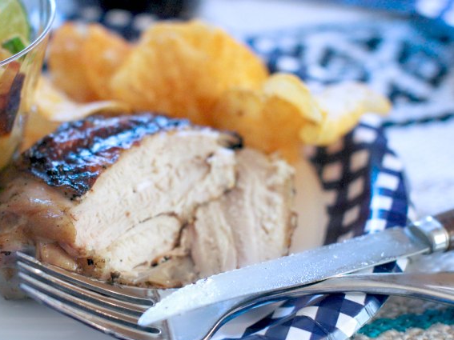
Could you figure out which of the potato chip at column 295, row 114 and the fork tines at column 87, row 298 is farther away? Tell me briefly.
Looks like the potato chip.
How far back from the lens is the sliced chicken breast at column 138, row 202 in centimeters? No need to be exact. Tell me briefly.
About 29 cm from the camera.
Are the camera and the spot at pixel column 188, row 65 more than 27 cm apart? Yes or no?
yes
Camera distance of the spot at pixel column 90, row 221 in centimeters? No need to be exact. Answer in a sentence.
That's 28 cm.
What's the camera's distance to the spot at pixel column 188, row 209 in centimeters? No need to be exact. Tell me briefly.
Close to 30 cm.
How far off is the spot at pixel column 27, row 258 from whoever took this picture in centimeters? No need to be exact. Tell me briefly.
27 cm, roughly.
